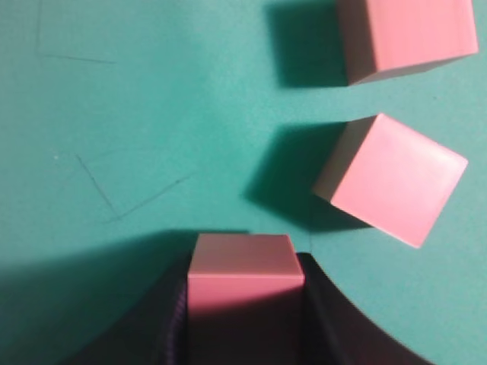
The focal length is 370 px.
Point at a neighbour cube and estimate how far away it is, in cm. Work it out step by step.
Position in the image: (246, 277)
Edges: (188, 299), (300, 299)
Size in pixels = 300 - 188 = 112 px
Physical size ≈ 2.9 cm
Distance = focal length * physical size / size in pixels = 370 * 2.9 / 112 = 9.6 cm
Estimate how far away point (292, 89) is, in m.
0.137
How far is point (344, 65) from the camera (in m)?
0.137
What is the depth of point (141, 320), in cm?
7.9
